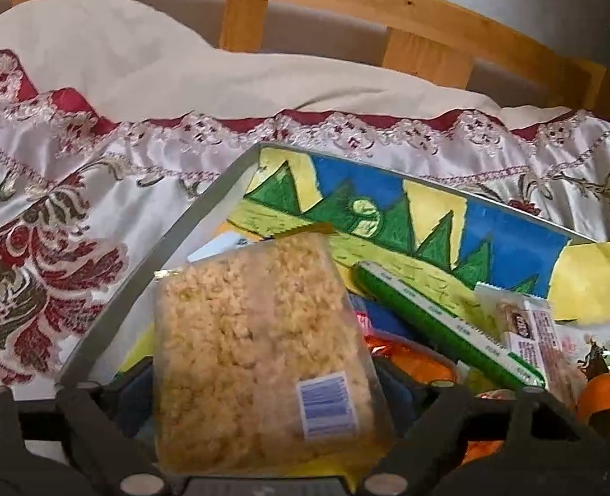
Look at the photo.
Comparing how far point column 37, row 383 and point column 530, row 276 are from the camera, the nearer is point column 37, row 383.
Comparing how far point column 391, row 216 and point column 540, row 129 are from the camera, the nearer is point column 391, row 216.
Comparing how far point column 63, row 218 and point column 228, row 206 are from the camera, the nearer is point column 63, row 218.
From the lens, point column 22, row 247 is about 21 centimetres away.
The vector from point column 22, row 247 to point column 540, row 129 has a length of 52 centimetres.
